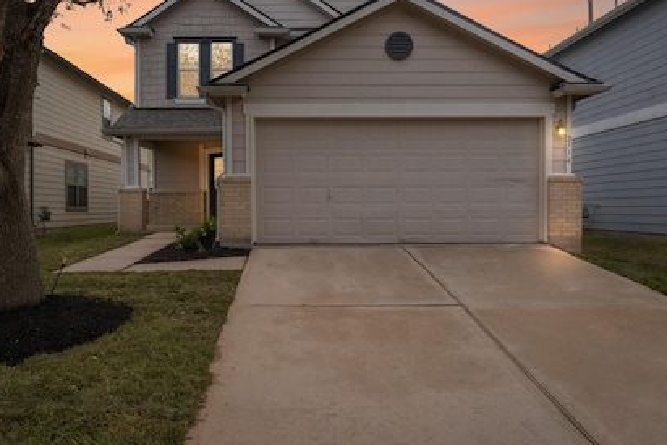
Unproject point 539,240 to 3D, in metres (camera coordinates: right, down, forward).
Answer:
(3.64, 0.31, 9.69)

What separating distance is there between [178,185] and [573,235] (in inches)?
419

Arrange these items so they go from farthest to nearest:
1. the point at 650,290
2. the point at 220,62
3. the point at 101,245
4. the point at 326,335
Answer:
the point at 220,62 → the point at 101,245 → the point at 650,290 → the point at 326,335

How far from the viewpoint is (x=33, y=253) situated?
5.25 m

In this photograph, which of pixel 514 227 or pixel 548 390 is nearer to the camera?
pixel 548 390

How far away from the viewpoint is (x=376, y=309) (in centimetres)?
582

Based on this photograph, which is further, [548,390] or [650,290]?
[650,290]

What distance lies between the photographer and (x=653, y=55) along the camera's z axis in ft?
43.8

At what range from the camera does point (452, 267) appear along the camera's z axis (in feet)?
25.6

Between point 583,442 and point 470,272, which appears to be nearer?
point 583,442

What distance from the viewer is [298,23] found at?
15.7 m

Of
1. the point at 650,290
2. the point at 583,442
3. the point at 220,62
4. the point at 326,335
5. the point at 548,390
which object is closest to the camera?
the point at 583,442

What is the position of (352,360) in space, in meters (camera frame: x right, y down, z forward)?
(0.15, 1.10, 4.42)

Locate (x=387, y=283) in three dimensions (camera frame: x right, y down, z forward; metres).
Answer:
(0.68, 0.77, 6.95)

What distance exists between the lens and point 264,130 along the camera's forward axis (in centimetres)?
966

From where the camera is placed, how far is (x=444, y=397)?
372cm

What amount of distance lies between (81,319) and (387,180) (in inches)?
230

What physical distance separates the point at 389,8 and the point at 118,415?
27.0 feet

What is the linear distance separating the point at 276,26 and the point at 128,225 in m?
6.67

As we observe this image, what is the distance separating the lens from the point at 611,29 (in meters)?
15.2

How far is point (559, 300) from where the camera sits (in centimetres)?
616

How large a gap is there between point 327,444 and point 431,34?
813cm

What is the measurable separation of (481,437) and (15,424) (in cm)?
267
